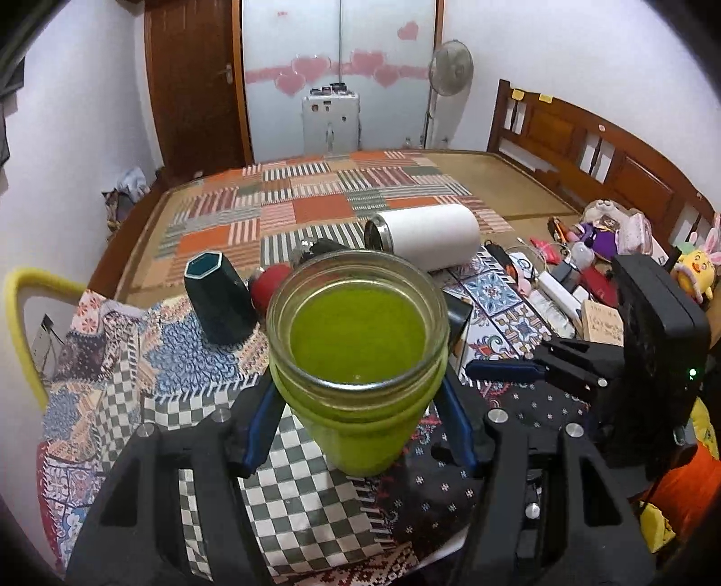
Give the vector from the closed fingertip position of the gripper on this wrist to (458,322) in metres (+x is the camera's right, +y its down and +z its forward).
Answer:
(0.084, -0.007, 0.097)

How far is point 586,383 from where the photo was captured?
0.125 metres

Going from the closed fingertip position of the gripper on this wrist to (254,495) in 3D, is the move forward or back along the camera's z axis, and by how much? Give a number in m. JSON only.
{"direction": "forward", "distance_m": 0.039}

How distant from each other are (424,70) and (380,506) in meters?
2.517

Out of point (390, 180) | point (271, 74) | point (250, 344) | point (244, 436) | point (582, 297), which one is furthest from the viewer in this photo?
point (271, 74)

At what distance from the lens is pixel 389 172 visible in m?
1.094

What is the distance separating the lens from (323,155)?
1254 millimetres

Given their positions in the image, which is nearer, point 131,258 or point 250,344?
point 250,344

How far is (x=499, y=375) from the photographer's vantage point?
17.4 cm

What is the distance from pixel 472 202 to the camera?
36.69 inches

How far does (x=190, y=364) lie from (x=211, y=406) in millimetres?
62

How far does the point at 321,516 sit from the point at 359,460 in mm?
96

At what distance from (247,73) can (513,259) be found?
2.012 meters

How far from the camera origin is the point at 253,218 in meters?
0.822

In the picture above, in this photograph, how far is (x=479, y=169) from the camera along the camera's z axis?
4.069ft

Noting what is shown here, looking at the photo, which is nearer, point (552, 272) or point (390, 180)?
point (552, 272)

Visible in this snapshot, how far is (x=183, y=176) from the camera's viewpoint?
7.092 feet

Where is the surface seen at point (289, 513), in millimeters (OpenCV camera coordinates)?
(-57, 176, 160)

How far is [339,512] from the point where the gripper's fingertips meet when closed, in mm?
143

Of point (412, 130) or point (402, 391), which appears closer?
point (402, 391)

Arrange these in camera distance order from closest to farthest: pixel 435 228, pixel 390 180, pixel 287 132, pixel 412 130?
pixel 435 228 → pixel 390 180 → pixel 287 132 → pixel 412 130

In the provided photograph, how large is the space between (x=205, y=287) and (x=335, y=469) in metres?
0.202

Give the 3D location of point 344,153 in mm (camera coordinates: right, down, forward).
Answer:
(-80, -685, 1274)

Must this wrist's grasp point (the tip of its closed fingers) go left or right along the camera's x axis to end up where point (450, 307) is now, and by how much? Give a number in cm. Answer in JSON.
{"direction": "right", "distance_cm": 8.0}

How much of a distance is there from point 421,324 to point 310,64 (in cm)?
216.8

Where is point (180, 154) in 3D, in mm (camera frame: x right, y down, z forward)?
(-1728, -1305, 2007)

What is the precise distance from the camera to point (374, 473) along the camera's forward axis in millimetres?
178
